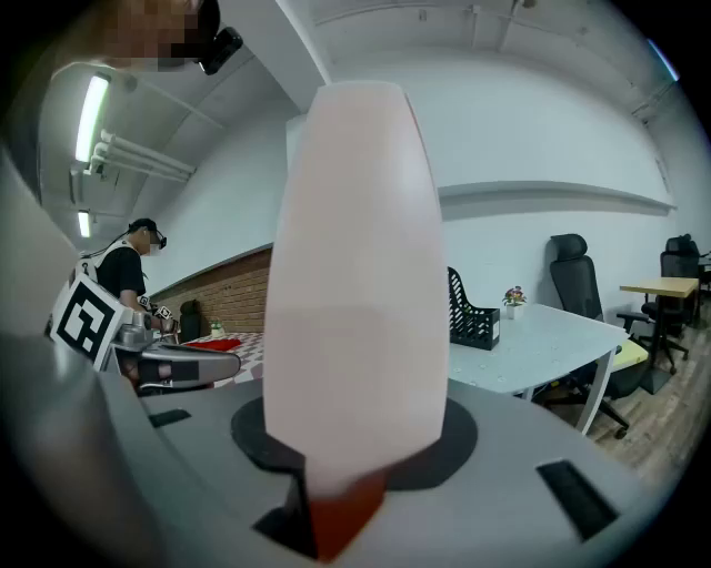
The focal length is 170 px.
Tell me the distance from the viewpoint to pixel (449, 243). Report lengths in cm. 89.8 centimeters.
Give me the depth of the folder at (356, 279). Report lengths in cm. 5.0 centimeters.
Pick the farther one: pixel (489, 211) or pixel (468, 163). Pixel (489, 211).
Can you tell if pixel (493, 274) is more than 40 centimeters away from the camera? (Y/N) Y.
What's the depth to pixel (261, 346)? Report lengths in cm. 95.0 centimeters.
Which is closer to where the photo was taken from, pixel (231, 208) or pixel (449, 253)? Pixel (449, 253).
